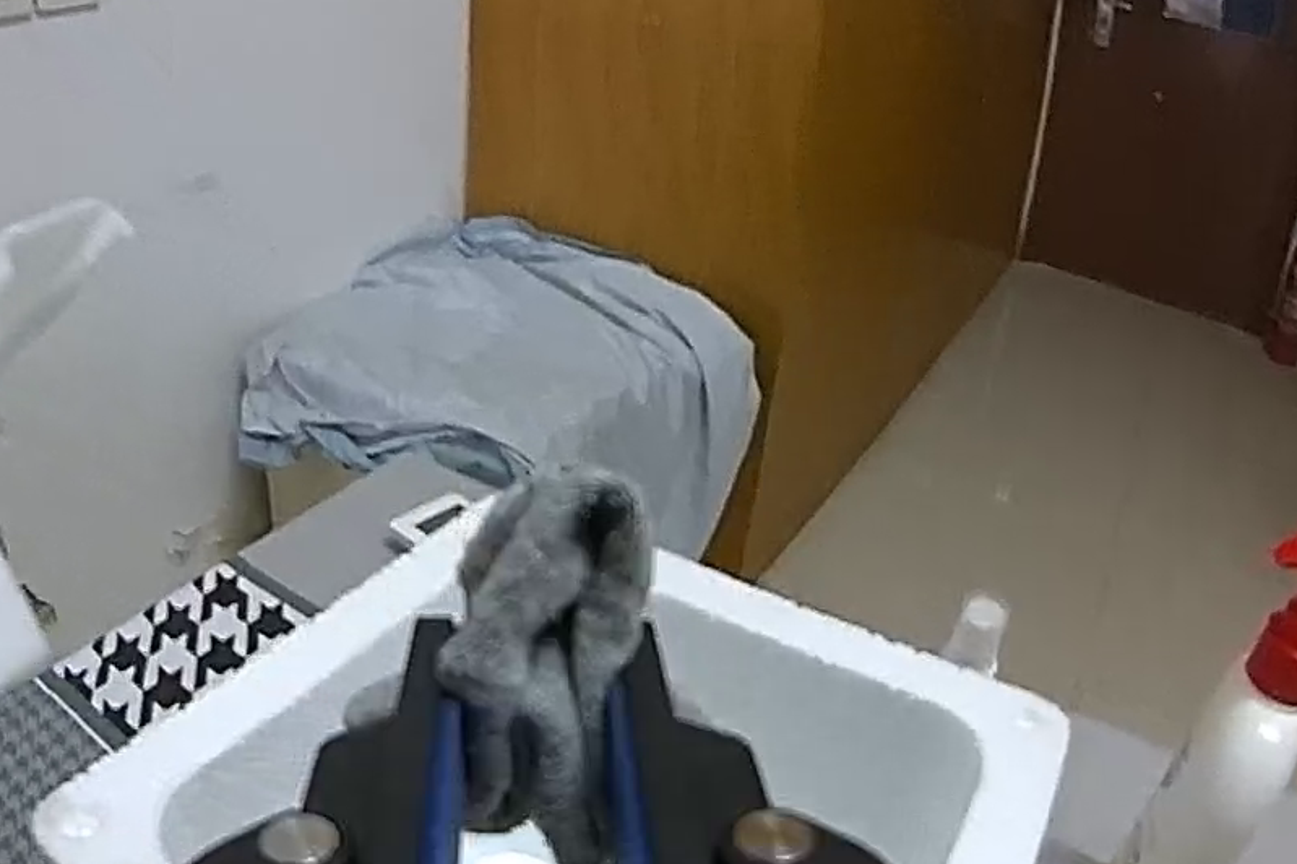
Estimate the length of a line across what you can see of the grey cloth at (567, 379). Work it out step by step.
Physical size ≈ 67.8 cm
Endpoints: (284, 321), (753, 418)
Size in the image = √((753 - 284)² + (418 - 321)²) = 479 px
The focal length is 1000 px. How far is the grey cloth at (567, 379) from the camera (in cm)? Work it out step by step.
Distance from the camera = focal length · physical size / size in the image = 1000 · 67.8 / 479 = 141.5 cm
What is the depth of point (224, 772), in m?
0.200
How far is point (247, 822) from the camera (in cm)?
20.3
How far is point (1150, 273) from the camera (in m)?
3.129
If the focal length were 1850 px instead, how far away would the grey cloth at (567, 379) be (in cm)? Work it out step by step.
Distance from the camera = focal length · physical size / size in the image = 1850 · 67.8 / 479 = 261.9 cm
